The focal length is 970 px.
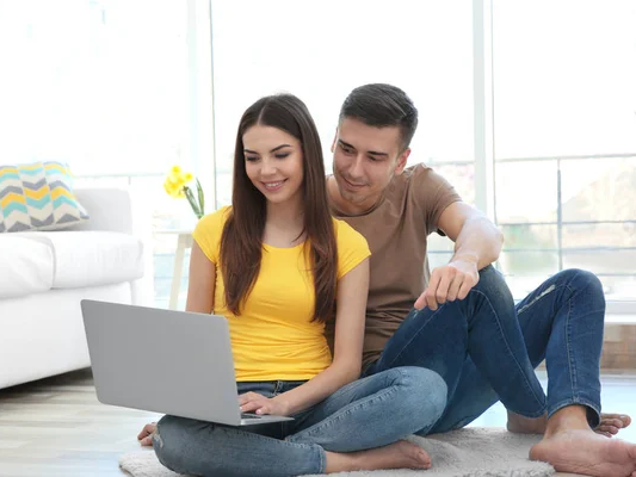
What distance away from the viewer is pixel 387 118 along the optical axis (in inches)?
83.8

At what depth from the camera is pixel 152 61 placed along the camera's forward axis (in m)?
5.14

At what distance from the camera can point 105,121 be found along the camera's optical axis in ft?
17.4

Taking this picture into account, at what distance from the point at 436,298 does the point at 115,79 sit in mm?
3811

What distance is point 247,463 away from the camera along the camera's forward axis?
183 centimetres

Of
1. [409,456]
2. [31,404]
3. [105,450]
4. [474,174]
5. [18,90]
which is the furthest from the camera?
[18,90]

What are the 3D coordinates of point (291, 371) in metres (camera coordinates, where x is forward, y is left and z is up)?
(1.94, 0.05, -0.27)

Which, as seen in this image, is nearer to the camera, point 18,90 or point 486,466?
point 486,466

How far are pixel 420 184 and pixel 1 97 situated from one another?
3631 millimetres

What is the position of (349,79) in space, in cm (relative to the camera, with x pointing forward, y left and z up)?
(477, -15, 78)

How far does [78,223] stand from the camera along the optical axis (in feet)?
12.7

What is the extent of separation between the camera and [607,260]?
448 centimetres

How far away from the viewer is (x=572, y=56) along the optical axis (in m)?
4.34

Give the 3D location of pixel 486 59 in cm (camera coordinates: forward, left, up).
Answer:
(429, -75, 80)

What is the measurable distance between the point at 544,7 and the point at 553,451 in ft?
9.60

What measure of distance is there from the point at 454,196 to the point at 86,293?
5.86 feet

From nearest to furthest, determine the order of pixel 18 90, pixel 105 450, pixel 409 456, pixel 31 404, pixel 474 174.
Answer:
pixel 409 456
pixel 105 450
pixel 31 404
pixel 474 174
pixel 18 90

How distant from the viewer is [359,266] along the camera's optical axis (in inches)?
79.3

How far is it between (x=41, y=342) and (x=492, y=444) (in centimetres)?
171

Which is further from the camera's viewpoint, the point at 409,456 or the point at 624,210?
the point at 624,210

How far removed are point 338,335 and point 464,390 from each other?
0.41 m

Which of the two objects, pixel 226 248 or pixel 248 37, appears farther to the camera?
pixel 248 37

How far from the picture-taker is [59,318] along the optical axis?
336 cm
